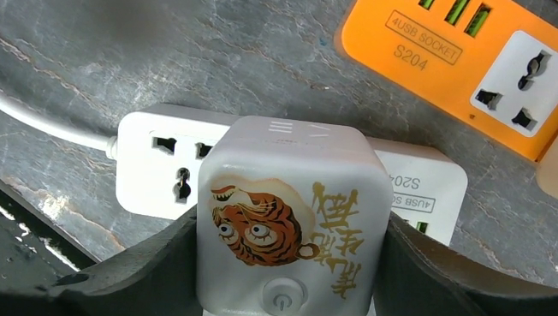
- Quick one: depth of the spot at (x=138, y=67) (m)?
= 0.187
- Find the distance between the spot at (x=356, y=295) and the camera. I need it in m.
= 0.112
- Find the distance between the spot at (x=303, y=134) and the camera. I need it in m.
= 0.130
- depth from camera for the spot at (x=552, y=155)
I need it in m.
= 0.146
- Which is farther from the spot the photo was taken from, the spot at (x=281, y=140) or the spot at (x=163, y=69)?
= spot at (x=163, y=69)
